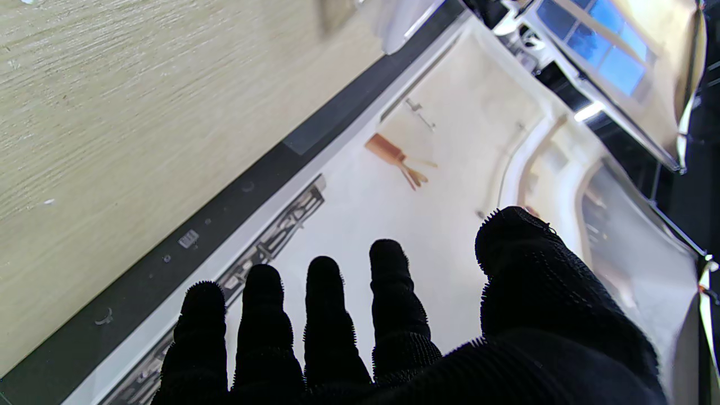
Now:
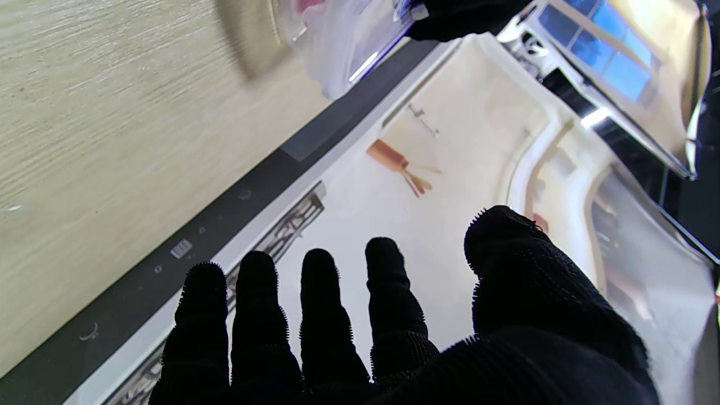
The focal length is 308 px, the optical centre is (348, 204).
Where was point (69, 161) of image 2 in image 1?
[97, 159]
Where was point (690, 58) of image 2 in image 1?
[685, 52]
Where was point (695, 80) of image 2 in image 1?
[689, 75]
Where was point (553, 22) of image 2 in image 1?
[550, 15]
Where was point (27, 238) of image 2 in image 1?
[56, 228]
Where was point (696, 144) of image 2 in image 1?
[686, 138]
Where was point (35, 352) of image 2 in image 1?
[54, 335]
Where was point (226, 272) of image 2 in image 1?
[232, 261]
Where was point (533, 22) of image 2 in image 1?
[531, 15]
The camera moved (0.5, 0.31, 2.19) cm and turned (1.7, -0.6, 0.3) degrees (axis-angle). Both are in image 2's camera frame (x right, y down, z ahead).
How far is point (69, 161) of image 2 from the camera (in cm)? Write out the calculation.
In image 1: (97, 159)
Lens distortion: small
With the camera's turn undone = (97, 159) rotated by (-1.7, 0.6, -0.3) degrees = (103, 170)
Parallax in x = 103 - 69 = 34 px
Pixels from centre = 103 - 348 = -245 px
Depth = (focal length * move right - pixels from centre * move ahead) / parallax = (308 * 0.5 - (-245) * 2.19) / 34 = (154 - (-536.55)) / 34 = 690.55 / 34 = 20.3 cm
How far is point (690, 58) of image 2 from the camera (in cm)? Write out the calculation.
In image 1: (685, 52)
Lens distortion: too large to triangulate
Depth by eye: about 152.3 cm
